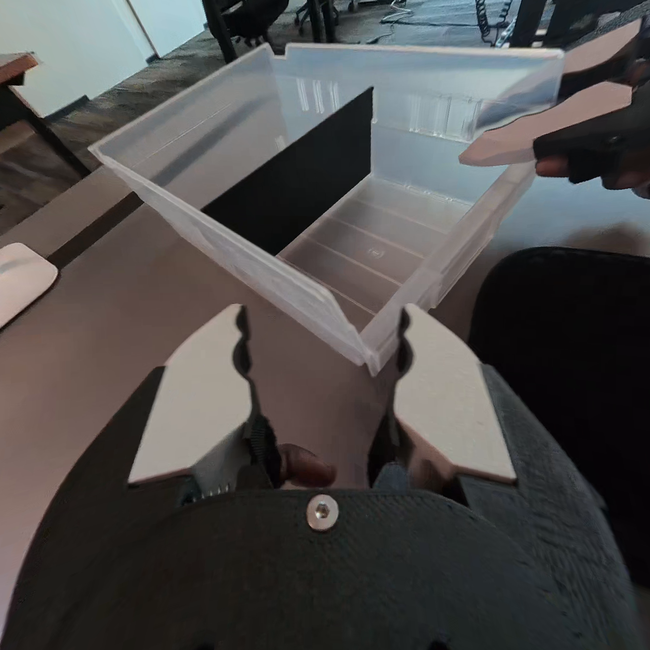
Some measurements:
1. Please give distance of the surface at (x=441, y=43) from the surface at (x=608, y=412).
311.4 cm
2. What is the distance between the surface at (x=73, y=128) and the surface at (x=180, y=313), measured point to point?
421.7 cm
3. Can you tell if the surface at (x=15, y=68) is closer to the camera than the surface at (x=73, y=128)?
yes
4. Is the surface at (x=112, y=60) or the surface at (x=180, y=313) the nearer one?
the surface at (x=180, y=313)
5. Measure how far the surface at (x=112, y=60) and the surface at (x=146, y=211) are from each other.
482.6 cm
